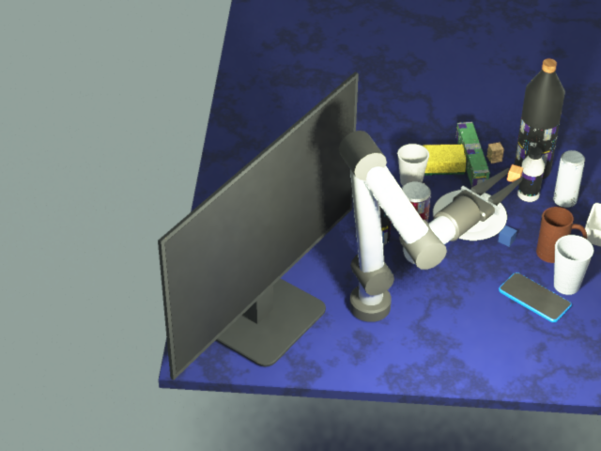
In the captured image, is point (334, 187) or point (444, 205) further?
point (444, 205)

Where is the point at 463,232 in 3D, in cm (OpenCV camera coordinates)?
(32.1, 1.4, 268.7)

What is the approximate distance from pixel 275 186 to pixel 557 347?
0.695m

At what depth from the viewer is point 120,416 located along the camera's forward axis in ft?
12.752

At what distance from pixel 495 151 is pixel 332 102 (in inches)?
26.42

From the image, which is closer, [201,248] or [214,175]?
[201,248]

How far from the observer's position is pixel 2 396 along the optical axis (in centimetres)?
393.8

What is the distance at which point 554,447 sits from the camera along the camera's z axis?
3817 mm

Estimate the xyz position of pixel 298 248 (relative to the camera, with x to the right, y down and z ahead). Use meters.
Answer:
(-0.005, 0.048, 2.849)

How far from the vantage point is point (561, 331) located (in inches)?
112.97

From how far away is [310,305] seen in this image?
290.4cm

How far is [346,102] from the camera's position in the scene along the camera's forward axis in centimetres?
274.8

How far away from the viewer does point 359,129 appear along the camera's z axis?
3.346 m

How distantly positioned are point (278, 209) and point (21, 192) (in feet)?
6.803

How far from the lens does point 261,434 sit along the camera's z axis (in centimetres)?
384.4

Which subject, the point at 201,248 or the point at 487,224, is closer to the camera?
the point at 201,248

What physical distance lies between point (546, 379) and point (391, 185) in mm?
538
